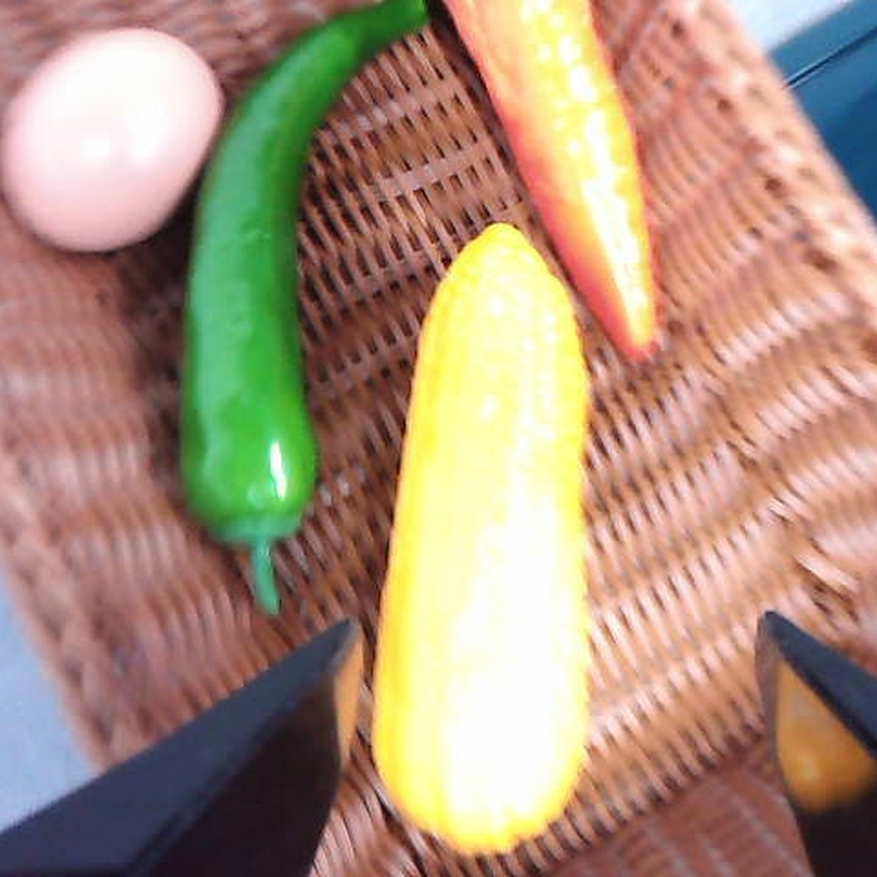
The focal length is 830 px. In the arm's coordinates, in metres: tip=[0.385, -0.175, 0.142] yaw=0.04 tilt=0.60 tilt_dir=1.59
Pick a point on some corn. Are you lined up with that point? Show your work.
Corn: pixel (485, 550)
Spot straight below the gripper: (563, 639)
Gap right in the picture ≈ -0.017 m
Gap up in the picture ≈ 0.019 m
Picture right, in the arm's axes = (cos(yaw), sin(yaw)) = (cos(0.04), sin(0.04)) = (0.999, 0.040)
Picture up, in the arm's axes = (-sin(yaw), cos(yaw)) = (-0.040, 0.999)
Move = gap right · picture right + gap up · picture up = -0.017 · (0.999, 0.040) + 0.019 · (-0.040, 0.999) = (-0.018, 0.018) m
Goal = tip + move = (0.385, -0.175) + (-0.018, 0.018) = (0.367, -0.157) m
Length of the move = √((-0.018)² + 0.018²) = 0.025 m
Lined up (within 0.02 m)? 0.025 ≥ 0.02, so no
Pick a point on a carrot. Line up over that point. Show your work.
Carrot: pixel (567, 148)
Spot straight below the gripper: (563, 639)
Gap right in the picture ≈ 0.002 m
Gap up in the picture ≈ 0.121 m
Picture right, in the arm's axes = (cos(yaw), sin(yaw)) = (cos(0.04), sin(0.04)) = (0.999, 0.040)
Picture up, in the arm's axes = (-sin(yaw), cos(yaw)) = (-0.040, 0.999)
Move = gap right · picture right + gap up · picture up = 0.002 · (0.999, 0.040) + 0.121 · (-0.040, 0.999) = (-0.003, 0.121) m
Goal = tip + move = (0.385, -0.175) + (-0.003, 0.121) = (0.382, -0.054) m
Length of the move = √((-0.003)² + 0.121²) = 0.121 m
Lined up before the move (within 0.02 m)? 0.121 ≥ 0.02, so no
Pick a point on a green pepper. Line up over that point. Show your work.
Green pepper: pixel (240, 349)
Spot straight below the gripper: (563, 639)
Gap right in the picture ≈ -0.078 m
Gap up in the picture ≈ 0.069 m
Picture right, in the arm's axes = (cos(yaw), sin(yaw)) = (cos(0.04), sin(0.04)) = (0.999, 0.040)
Picture up, in the arm's axes = (-sin(yaw), cos(yaw)) = (-0.040, 0.999)
Move = gap right · picture right + gap up · picture up = -0.078 · (0.999, 0.040) + 0.069 · (-0.040, 0.999) = (-0.081, 0.066) m
Goal = tip + move = (0.385, -0.175) + (-0.081, 0.066) = (0.304, -0.109) m
Length of the move = √((-0.081)² + 0.066²) = 0.104 m
Lined up before the move (within 0.02 m)? 0.104 ≥ 0.02, so no
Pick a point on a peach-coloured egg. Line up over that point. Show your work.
Peach-coloured egg: pixel (108, 137)
Spot straight below the gripper: (563, 639)
Gap right in the picture ≈ -0.110 m
Gap up in the picture ≈ 0.121 m
Picture right, in the arm's axes = (cos(yaw), sin(yaw)) = (cos(0.04), sin(0.04)) = (0.999, 0.040)
Picture up, in the arm's axes = (-sin(yaw), cos(yaw)) = (-0.040, 0.999)
Move = gap right · picture right + gap up · picture up = -0.110 · (0.999, 0.040) + 0.121 · (-0.040, 0.999) = (-0.115, 0.116) m
Goal = tip + move = (0.385, -0.175) + (-0.115, 0.116) = (0.270, -0.059) m
Length of the move = √((-0.115)² + 0.116²) = 0.163 m
Lined up before the move (within 0.02 m)? 0.163 ≥ 0.02, so no
